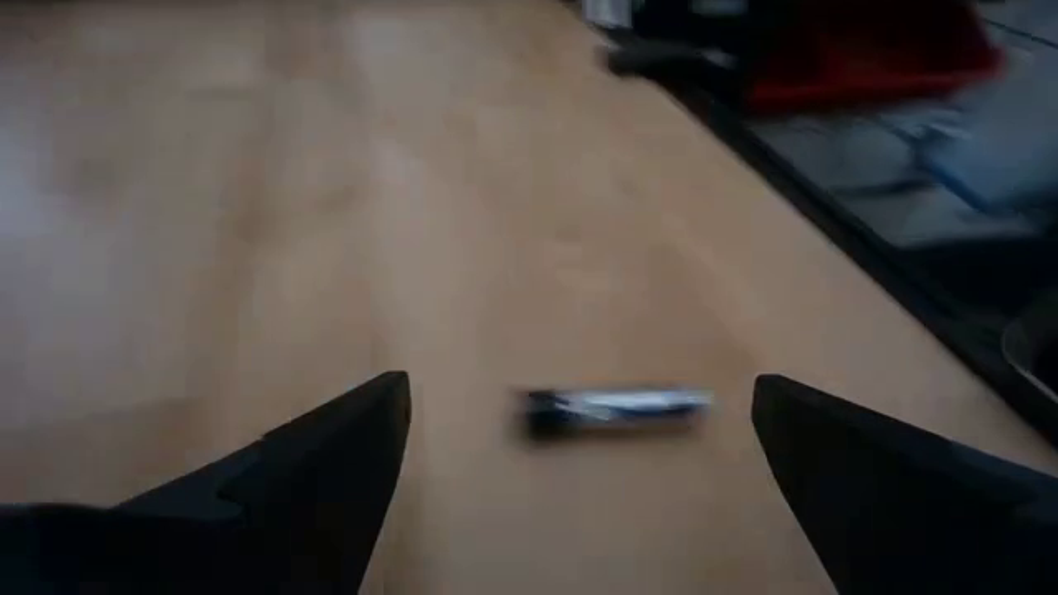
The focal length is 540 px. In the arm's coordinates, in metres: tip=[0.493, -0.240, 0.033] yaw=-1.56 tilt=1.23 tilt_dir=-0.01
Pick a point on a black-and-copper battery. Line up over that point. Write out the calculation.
Black-and-copper battery: at (564, 412)
Going straight down, the gripper lands at: (571, 461)
Offset right in the image ≈ -0.002 m
Offset up in the image ≈ 0.009 m
Image right, in the arm's axes = (cos(yaw), sin(yaw)) = (cos(-1.56), sin(-1.56)) = (0.011, -1.000)
Image up, in the arm's axes = (-sin(yaw), cos(yaw)) = (1.000, 0.011)
Move = offset right × image right + offset up × image up = -0.002 × (0.011, -1.000) + 0.009 × (1.000, 0.011) = (0.009, 0.002) m
Target = tip + move = (0.493, -0.240) + (0.009, 0.002) = (0.502, -0.238) m
Length of the move = √(0.009² + 0.002²) = 0.009 m
Already lined up (within 0.02 m)? 0.009 < 0.02, so yes
